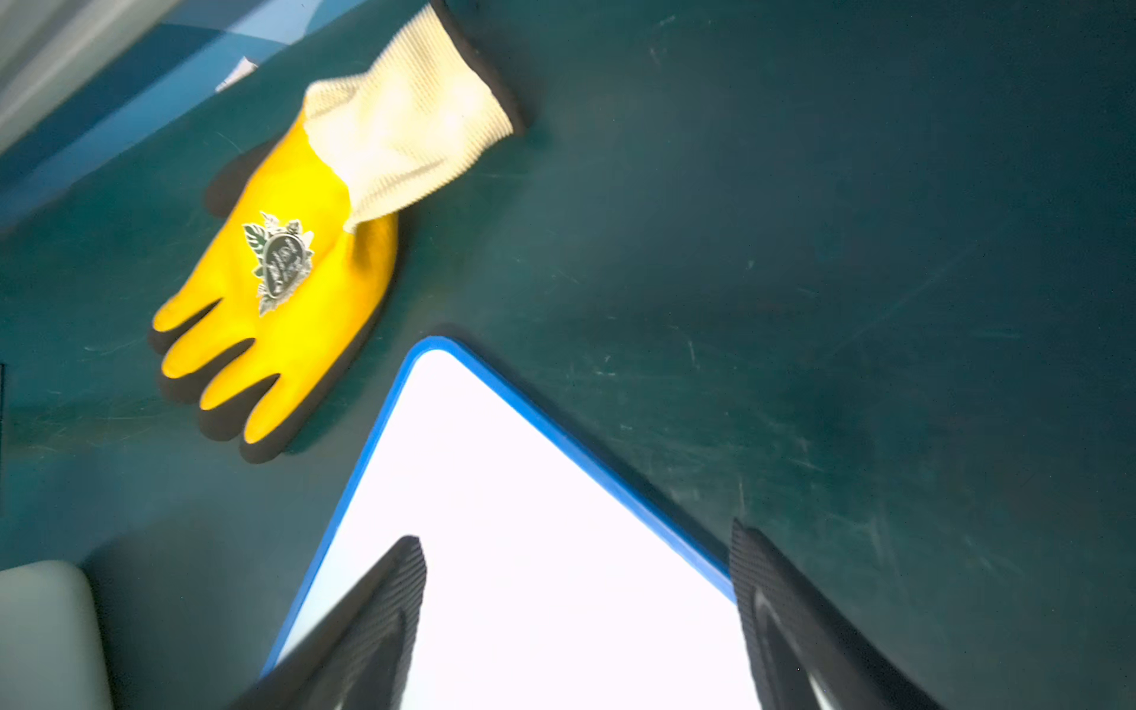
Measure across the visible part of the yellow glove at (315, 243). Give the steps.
Actual span ≈ 20.9 cm
Endpoints: (199, 405), (463, 39)
Span in pixels = √((463 − 199)² + (405 − 39)²) = 451 px
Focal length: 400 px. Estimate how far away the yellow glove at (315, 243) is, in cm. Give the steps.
Distance = focal length × actual span / span in pixels = 400 × 20.9 / 451 = 18.5 cm
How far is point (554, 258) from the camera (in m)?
0.156
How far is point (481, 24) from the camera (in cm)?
17.5
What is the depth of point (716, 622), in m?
0.127
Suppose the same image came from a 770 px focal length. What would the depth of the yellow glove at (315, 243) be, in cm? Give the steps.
Distance = focal length × actual span / span in pixels = 770 × 20.9 / 451 = 35.7 cm
